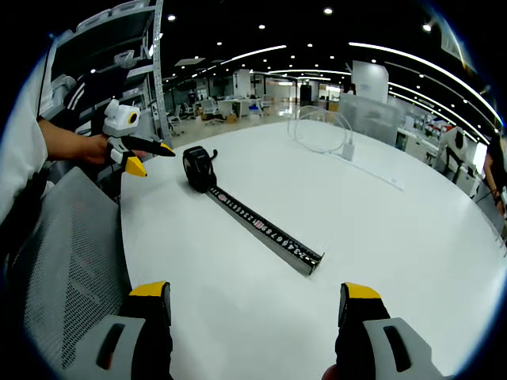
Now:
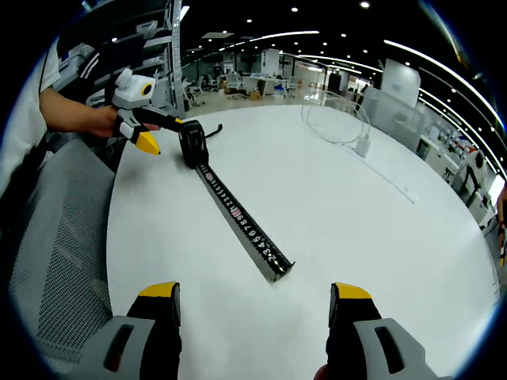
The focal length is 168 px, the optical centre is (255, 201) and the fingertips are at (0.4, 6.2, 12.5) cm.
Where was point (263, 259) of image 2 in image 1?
[296, 258]
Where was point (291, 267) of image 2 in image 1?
[321, 259]
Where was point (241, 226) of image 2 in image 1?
[267, 235]
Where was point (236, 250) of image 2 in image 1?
[264, 255]
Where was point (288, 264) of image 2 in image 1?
[318, 256]
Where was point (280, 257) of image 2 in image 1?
[310, 253]
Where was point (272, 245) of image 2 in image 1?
[300, 244]
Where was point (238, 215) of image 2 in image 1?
[261, 227]
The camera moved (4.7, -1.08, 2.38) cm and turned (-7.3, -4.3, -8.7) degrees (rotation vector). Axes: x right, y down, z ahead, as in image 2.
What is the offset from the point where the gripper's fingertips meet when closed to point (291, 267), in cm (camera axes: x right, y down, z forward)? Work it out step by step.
Match in image 1: (321, 259)
Lens distortion: too large to triangulate
Depth: about 17.1 cm
Right of the camera: about 3.9 cm
Down from the camera: about 7.3 cm
From the fingertips = (right, down, depth) - fingertips = (3.9, 7.3, 17.1) - (0.4, 6.2, 12.5) = (3.5, 1.1, 4.6) cm
Between the fingers? no
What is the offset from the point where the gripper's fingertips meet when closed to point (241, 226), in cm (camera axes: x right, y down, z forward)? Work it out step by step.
Match in image 1: (267, 235)
Lens distortion: small
With the camera's turn undone = (267, 235) rotated by (7.3, 4.3, 8.7) degrees = (276, 216)
Shift in x = 276 - 241 = 35 px
Pixels from centre = 276 - 255 = 21 px
Depth = (focal length * move right - pixels from centre * move ahead) / shift = (168 * 4.7 - 21 * 2.38) / 35 = (789.6 - 49.98) / 35 = 739.62 / 35 = 21.1 cm
Right of the camera: about -1.9 cm
Down from the camera: about 3.2 cm
From the fingertips = (right, down, depth) - fingertips = (-1.9, 3.2, 21.1) - (0.4, 6.2, 12.5) = (-2.3, -3.0, 8.6) cm
Between the fingers? no
